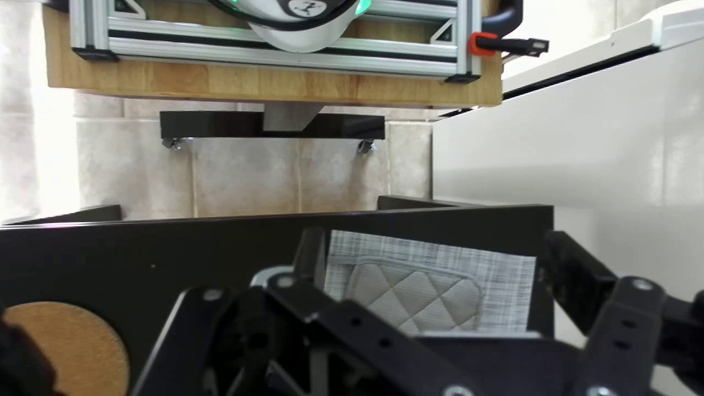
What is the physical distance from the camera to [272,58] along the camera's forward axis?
1.628ft

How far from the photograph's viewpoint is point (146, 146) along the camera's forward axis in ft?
3.67

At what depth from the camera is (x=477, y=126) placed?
1046mm

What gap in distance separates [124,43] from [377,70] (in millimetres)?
299

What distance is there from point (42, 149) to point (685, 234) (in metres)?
1.38

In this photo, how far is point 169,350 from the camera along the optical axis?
0.09 metres

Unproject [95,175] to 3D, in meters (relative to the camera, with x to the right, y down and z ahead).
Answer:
(-0.704, -0.064, 1.094)

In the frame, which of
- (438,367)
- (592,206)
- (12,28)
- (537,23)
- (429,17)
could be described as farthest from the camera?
(537,23)

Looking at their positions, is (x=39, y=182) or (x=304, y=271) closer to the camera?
(x=304, y=271)

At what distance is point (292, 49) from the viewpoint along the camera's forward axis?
1.601ft

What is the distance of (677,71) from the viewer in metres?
0.55

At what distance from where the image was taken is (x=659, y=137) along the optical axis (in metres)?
0.57

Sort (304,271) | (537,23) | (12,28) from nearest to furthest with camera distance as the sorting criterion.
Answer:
(304,271) < (12,28) < (537,23)

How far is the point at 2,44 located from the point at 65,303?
3.114 ft

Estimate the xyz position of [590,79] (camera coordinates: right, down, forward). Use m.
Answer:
(0.400, -0.204, 0.685)

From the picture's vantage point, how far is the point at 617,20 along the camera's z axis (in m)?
1.32

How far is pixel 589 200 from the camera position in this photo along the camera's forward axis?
691 mm

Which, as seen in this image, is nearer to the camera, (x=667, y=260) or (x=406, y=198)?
(x=667, y=260)

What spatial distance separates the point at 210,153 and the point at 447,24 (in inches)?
32.28

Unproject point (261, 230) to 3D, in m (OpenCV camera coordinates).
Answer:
(-0.122, 0.041, 0.524)

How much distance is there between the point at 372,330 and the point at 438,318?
525 millimetres

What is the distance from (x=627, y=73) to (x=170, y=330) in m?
0.73

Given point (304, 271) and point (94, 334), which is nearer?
point (304, 271)
